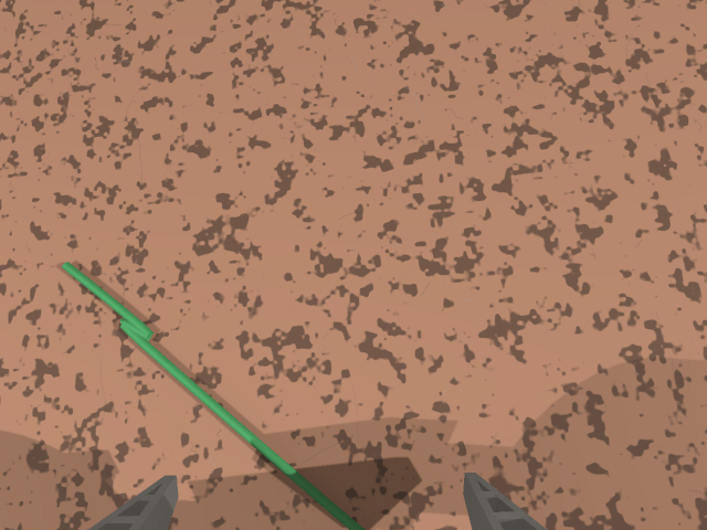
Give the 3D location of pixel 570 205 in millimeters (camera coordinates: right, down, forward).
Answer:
(74, -20, 166)

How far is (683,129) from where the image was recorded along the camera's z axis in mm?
168

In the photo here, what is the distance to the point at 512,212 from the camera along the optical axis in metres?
0.167

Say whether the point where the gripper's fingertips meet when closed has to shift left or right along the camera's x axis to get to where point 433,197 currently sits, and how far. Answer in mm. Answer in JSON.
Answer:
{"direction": "right", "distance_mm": 37}

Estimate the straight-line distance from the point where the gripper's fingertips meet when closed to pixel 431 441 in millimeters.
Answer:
38

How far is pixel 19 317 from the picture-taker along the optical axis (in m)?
0.176

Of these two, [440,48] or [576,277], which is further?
[440,48]

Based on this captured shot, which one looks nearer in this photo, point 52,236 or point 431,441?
point 431,441

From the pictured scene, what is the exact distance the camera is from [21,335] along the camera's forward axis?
175 millimetres

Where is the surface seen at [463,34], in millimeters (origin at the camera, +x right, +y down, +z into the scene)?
(41, -86, 182)

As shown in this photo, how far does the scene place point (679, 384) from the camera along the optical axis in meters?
0.152

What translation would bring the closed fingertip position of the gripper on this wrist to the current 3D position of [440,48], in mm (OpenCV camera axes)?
(42, -144, 42)

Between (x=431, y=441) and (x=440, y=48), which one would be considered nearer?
(x=431, y=441)

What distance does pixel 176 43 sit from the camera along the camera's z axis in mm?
192

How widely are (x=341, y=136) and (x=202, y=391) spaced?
4.01 inches

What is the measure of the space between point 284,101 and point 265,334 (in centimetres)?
8.7

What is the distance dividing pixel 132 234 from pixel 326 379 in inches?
3.50

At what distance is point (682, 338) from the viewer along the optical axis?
0.508 ft

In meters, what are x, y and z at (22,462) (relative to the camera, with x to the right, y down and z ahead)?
(-0.113, 0.067, 0.166)

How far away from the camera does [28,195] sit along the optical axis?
0.185m

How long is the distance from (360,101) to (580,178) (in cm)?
8.3

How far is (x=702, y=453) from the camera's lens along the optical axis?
0.148 m

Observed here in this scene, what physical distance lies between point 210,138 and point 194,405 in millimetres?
97
